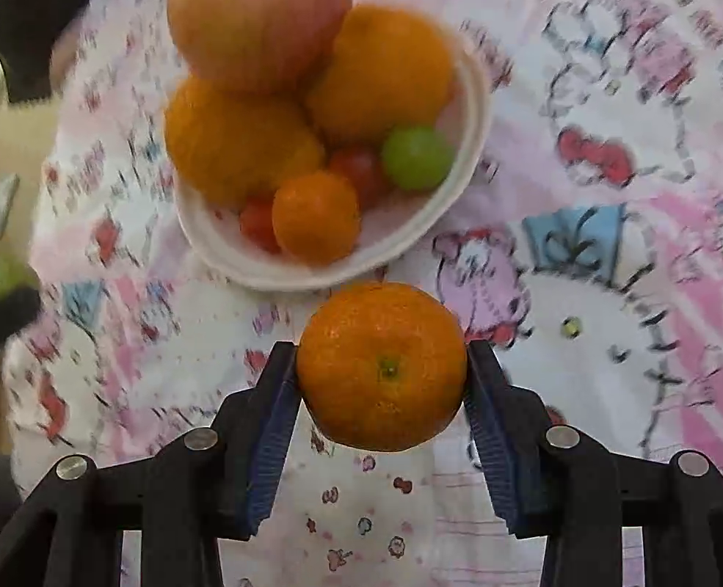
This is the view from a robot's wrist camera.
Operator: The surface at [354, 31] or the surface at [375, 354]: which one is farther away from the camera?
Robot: The surface at [354, 31]
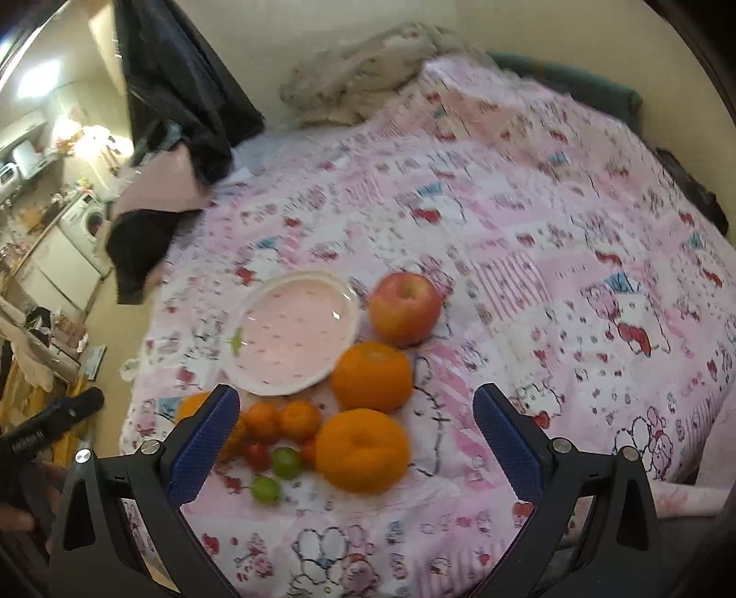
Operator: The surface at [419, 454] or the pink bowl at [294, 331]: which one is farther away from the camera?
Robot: The pink bowl at [294, 331]
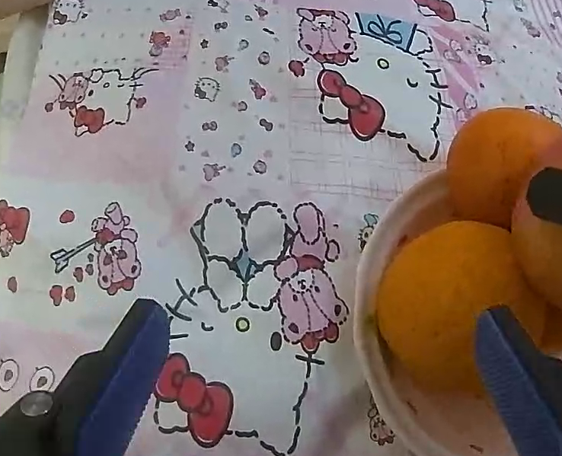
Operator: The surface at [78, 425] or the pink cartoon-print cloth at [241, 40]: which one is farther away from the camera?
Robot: The pink cartoon-print cloth at [241, 40]
